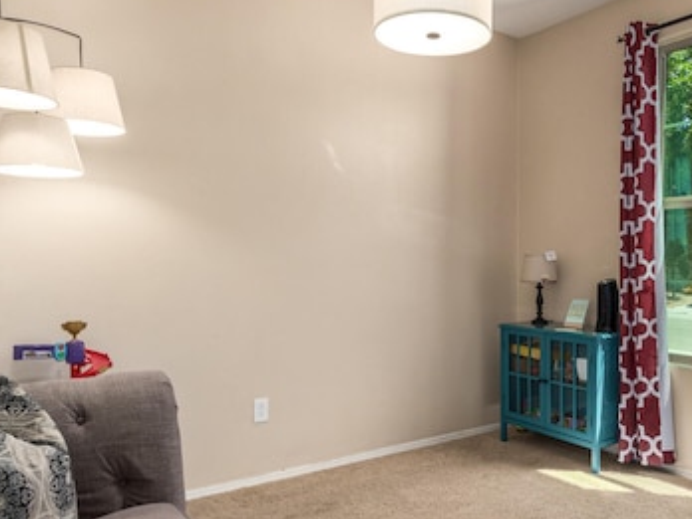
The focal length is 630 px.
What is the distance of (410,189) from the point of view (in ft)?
12.5

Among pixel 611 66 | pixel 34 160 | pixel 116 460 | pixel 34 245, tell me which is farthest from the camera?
pixel 611 66

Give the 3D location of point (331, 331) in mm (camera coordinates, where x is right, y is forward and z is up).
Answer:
(-64, 3588, -395)

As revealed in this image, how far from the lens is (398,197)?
378cm

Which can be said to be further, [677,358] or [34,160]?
[677,358]

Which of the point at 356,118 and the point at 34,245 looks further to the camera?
the point at 356,118

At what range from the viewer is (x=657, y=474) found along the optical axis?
3196mm

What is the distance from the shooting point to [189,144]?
318cm

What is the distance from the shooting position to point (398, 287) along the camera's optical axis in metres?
3.79

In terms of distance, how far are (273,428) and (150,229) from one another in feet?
3.92

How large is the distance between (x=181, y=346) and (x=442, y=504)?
144cm

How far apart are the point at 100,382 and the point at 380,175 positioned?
6.96ft

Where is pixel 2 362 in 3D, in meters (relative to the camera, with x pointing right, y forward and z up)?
(-1.36, 2.83, -0.41)

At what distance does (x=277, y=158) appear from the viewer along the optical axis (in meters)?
3.40

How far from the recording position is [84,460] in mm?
1846

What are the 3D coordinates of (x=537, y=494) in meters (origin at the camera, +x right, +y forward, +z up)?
(0.95, 3.03, -1.15)

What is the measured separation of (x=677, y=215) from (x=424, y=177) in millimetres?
1500

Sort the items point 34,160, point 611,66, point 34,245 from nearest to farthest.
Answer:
point 34,160 → point 34,245 → point 611,66

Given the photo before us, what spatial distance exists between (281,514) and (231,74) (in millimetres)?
2123

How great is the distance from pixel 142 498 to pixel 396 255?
218cm

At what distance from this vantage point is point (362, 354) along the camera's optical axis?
3.69 m

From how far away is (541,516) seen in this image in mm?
2767

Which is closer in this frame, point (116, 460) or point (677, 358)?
point (116, 460)
